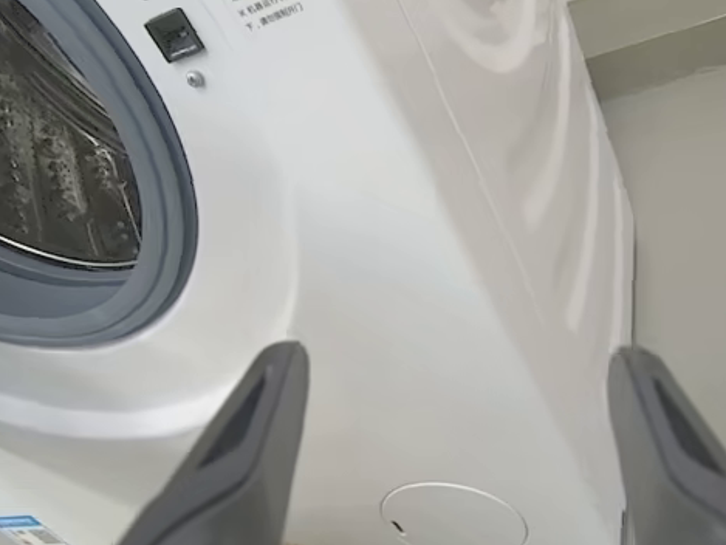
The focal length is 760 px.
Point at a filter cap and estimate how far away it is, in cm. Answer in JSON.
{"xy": [452, 522], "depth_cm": 53.4}
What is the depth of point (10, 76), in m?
0.661
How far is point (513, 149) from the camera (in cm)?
46.2
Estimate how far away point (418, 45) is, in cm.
36.1
